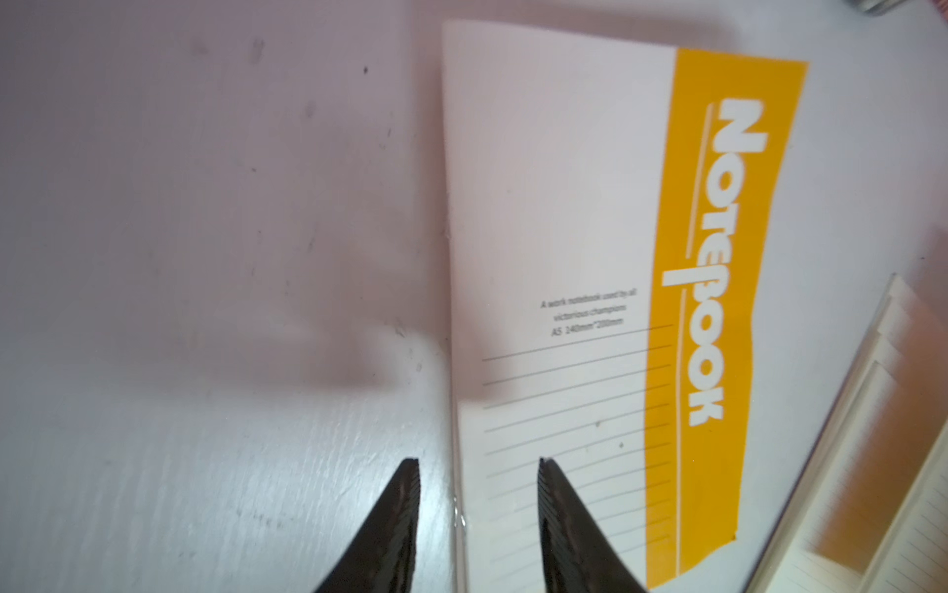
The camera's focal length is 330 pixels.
Check: the notebook @ <613, 147> lies to the left of the end effector? -> no
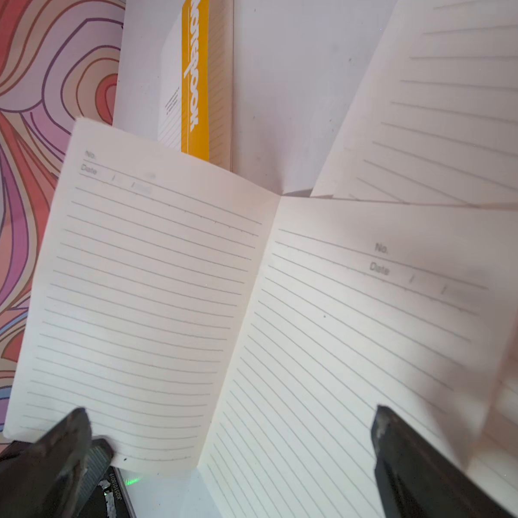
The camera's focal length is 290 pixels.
Check: the notebook @ <506, 105> lies to the left of the end effector? -> no
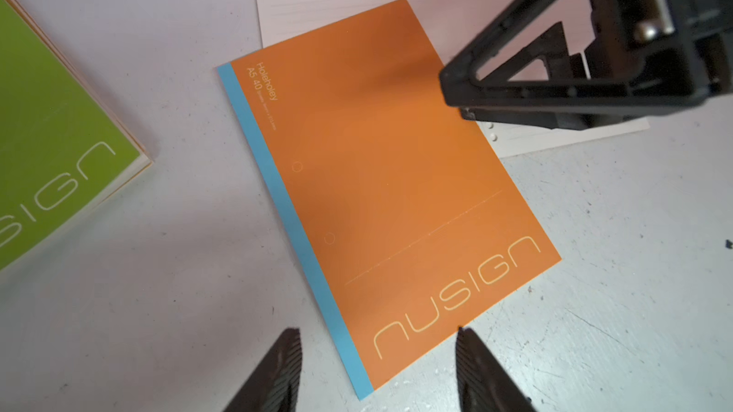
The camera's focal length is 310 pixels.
Check: the green cover @ <31, 150> lies to the left of the end effector? -> yes
